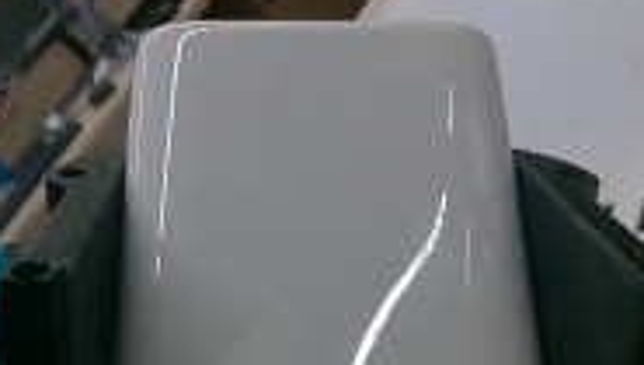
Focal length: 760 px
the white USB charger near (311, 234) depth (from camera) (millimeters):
91
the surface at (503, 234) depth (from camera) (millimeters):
94
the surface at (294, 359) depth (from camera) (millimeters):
85
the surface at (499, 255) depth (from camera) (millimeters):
93
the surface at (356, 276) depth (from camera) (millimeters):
89
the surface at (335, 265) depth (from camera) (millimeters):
89
